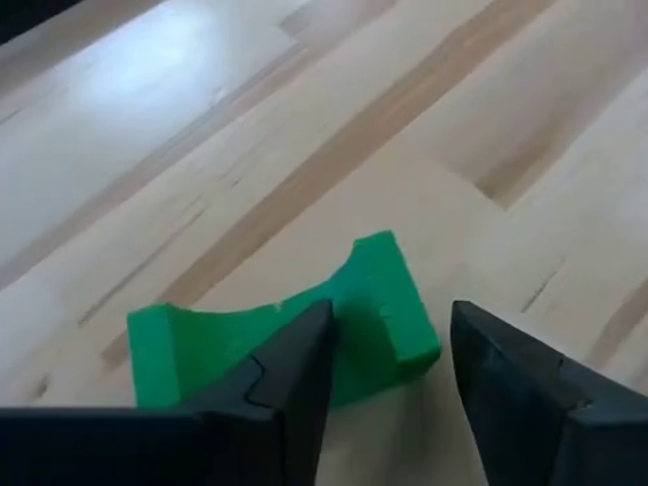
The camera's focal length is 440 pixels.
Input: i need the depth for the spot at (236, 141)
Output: Approx. 0.138 metres
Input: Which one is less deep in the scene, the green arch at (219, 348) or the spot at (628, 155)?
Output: The green arch at (219, 348)
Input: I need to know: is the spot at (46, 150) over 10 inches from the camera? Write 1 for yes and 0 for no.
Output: 0
